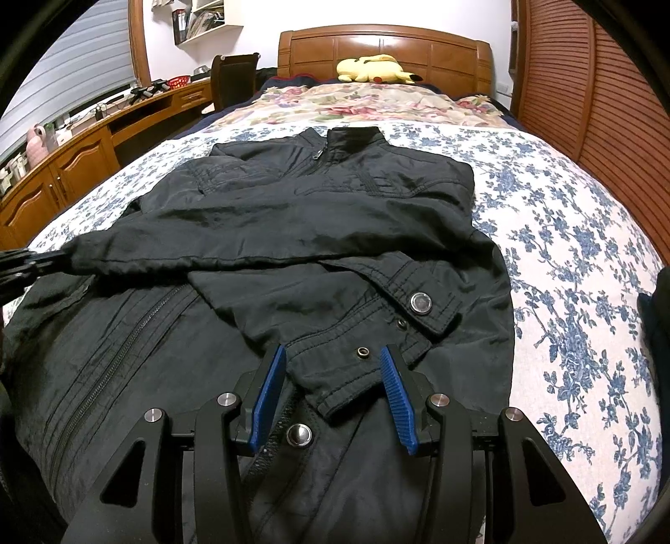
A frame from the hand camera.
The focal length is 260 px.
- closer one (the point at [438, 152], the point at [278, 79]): point at [438, 152]
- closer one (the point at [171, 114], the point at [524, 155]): point at [524, 155]
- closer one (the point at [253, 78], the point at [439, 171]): point at [439, 171]
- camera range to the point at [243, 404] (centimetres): 7.4
